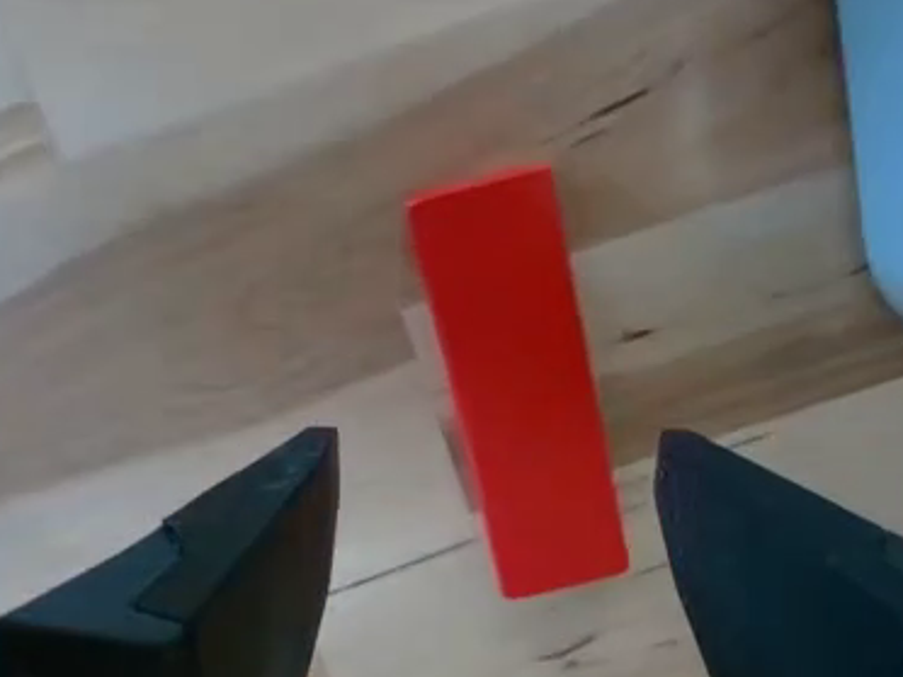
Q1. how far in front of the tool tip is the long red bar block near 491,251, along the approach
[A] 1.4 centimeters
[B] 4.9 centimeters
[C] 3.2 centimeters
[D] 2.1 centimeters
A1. C

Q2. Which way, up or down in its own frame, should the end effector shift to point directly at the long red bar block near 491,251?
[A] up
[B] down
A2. A

